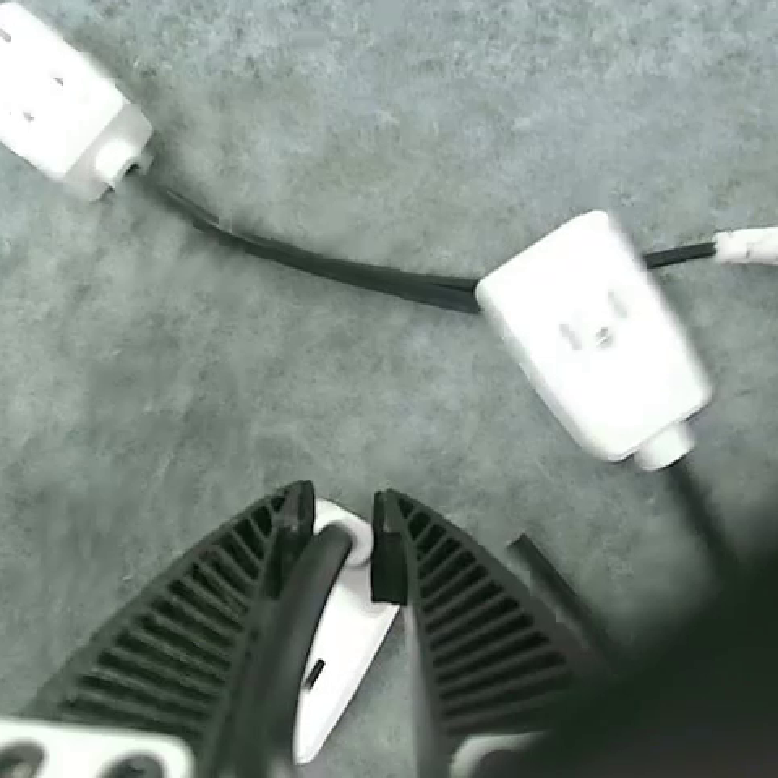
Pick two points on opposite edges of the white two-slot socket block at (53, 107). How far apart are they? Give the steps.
Actual size ≈ 3.1 cm
Opposite edges: (16, 153), (94, 60)
Apparent size = √((94 - 16)² + (153 - 60)²) = 121 px
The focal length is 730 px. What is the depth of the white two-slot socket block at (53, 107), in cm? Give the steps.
Depth = focal length × actual size / apparent size = 730 × 3.1 / 121 = 18.7 cm
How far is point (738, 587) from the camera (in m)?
0.166
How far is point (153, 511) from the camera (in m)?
0.180
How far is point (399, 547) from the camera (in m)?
0.116
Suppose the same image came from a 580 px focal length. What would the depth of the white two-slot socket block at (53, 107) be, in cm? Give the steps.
Depth = focal length × actual size / apparent size = 580 × 3.1 / 121 = 14.9 cm
